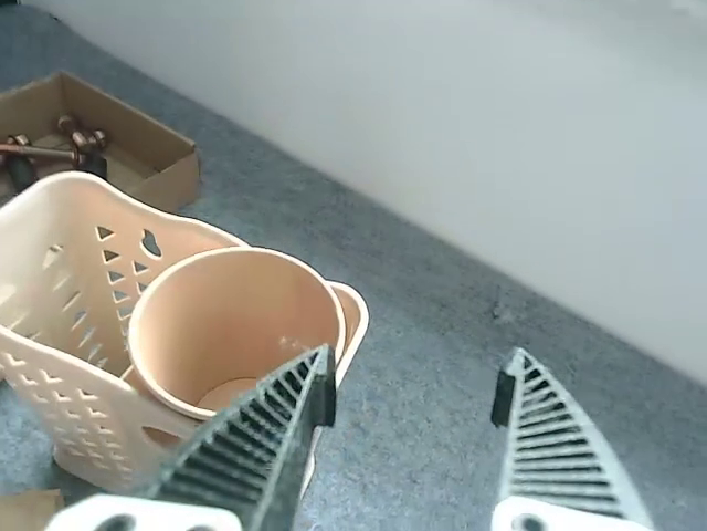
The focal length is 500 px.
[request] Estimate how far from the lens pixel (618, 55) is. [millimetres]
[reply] 320
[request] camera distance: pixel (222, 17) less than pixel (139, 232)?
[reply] no
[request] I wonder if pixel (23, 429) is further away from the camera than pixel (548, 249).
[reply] no
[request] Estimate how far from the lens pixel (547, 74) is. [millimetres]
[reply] 350
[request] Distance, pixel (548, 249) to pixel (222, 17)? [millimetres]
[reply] 362
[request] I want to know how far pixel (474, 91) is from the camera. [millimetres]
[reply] 384
